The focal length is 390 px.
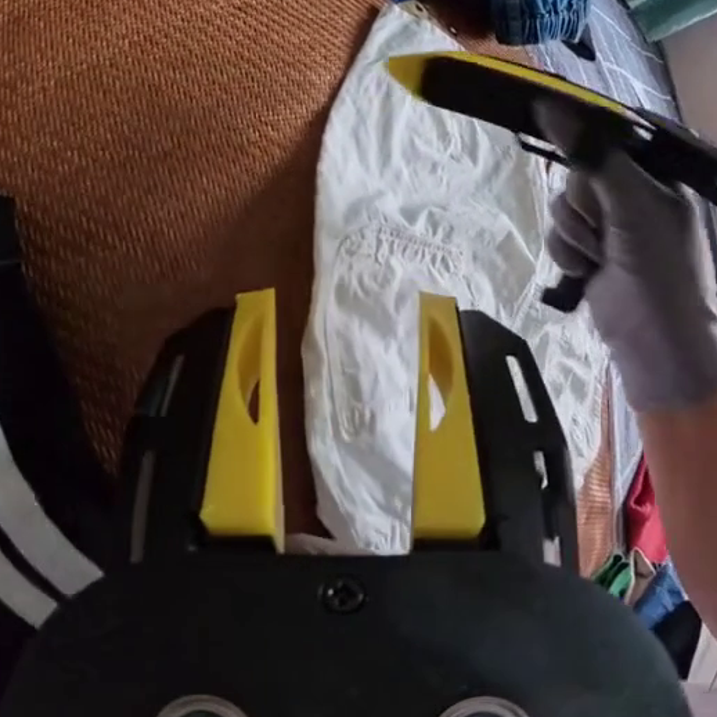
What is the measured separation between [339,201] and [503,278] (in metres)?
0.328

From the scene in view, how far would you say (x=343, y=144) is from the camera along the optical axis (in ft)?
1.305

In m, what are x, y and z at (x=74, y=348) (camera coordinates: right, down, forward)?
(-0.237, 0.000, 0.274)

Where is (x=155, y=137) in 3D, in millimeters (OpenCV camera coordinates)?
(-186, -195, 285)

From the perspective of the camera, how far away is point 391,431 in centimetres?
48.1

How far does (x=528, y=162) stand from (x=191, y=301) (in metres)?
0.648

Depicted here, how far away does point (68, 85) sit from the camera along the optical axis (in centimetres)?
22.7

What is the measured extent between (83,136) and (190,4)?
0.617ft

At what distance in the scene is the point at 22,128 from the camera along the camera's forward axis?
21.6 centimetres

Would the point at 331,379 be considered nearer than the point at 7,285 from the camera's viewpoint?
No

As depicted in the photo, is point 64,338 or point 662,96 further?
point 662,96

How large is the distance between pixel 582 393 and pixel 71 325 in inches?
35.41

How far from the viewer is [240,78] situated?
315 mm

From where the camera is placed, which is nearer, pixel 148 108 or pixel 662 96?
pixel 148 108

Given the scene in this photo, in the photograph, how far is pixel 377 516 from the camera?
47.2 centimetres

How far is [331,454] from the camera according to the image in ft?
1.402

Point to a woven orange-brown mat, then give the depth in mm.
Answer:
(137,76), 259 mm

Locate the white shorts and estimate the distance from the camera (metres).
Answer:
[400, 242], 0.467 metres

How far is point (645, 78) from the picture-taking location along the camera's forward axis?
4.555 feet
